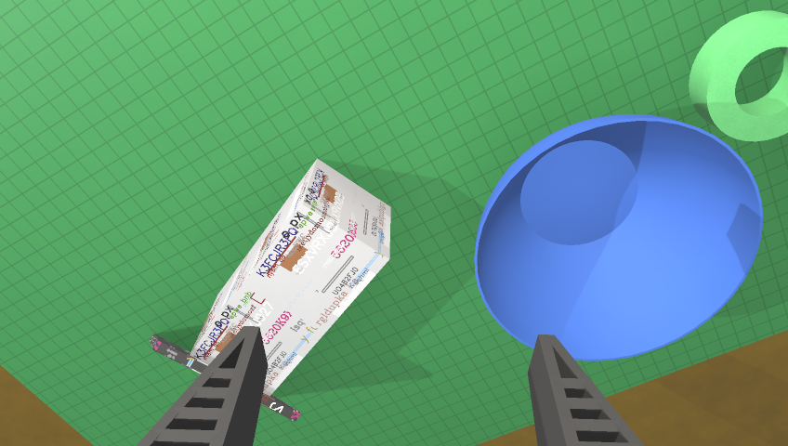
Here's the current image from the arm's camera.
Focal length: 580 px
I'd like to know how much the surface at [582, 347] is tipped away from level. 79 degrees.
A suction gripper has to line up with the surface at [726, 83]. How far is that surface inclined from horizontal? 0 degrees.
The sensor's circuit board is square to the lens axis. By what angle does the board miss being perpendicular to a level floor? 61 degrees.
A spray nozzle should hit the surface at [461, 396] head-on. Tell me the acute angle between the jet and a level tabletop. 90 degrees.
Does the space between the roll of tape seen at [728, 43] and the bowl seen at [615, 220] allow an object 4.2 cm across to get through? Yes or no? No.
